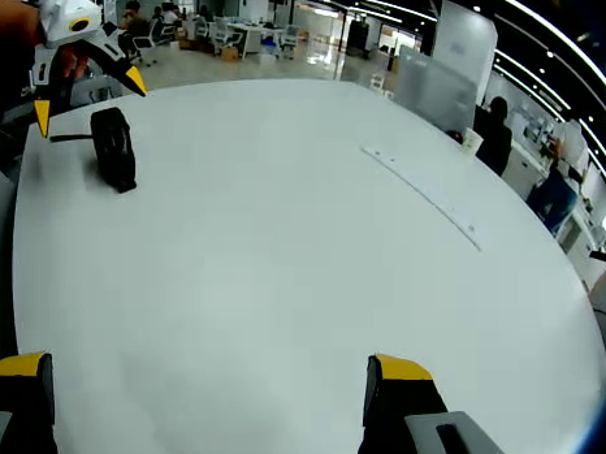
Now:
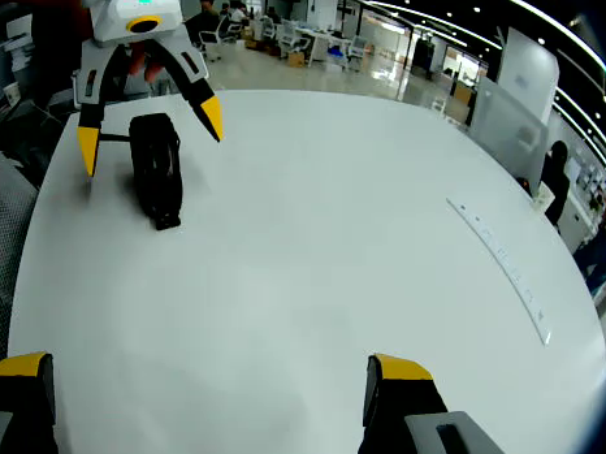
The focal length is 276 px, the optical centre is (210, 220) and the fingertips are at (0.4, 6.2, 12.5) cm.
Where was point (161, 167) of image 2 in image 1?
[118, 145]
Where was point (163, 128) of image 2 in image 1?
[116, 117]
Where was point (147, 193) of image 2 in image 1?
[109, 168]
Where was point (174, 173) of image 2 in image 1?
[128, 151]
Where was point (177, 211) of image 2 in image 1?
[133, 178]
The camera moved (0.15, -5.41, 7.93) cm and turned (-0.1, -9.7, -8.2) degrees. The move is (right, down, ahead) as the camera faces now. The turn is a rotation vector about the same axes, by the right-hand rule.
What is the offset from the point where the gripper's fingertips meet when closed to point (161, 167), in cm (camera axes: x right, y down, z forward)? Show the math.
Match in image 1: (118, 145)
Lens distortion: too large to triangulate
Estimated depth ~ 25.8 cm
Right of the camera ~ -4.7 cm
Down from the camera ~ -5.1 cm
From the fingertips = (right, down, depth) - fingertips = (-4.7, -5.1, 25.8) - (0.4, 6.2, 12.5) = (-5.1, -11.3, 13.3) cm
Between the fingers? no
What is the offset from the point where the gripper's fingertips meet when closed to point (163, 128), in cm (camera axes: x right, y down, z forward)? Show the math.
Match in image 1: (116, 117)
Lens distortion: too large to triangulate
Estimated depth ~ 26.4 cm
Right of the camera ~ -4.8 cm
Down from the camera ~ -9.3 cm
From the fingertips = (right, down, depth) - fingertips = (-4.8, -9.3, 26.4) - (0.4, 6.2, 12.5) = (-5.2, -15.5, 13.9) cm
Between the fingers? no
